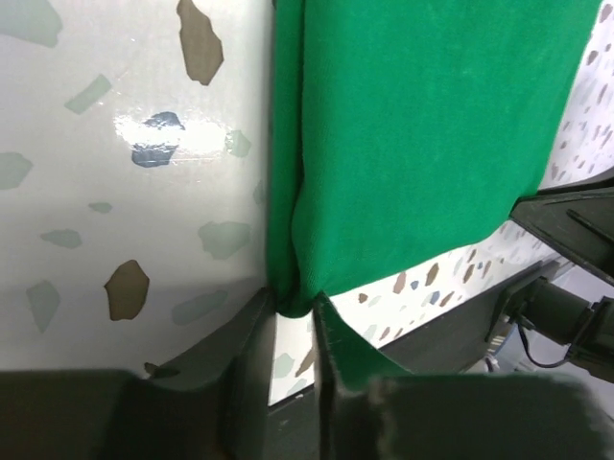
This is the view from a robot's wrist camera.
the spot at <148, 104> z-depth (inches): 3.5
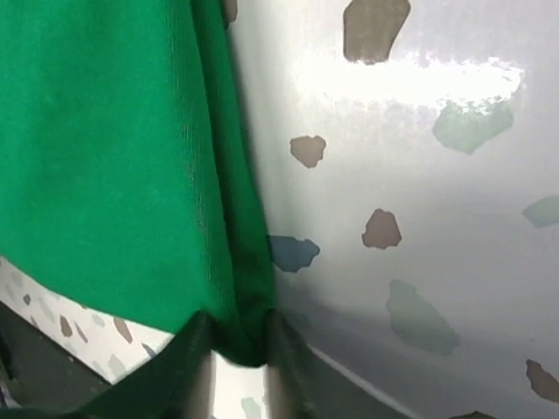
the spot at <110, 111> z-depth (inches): 5.3
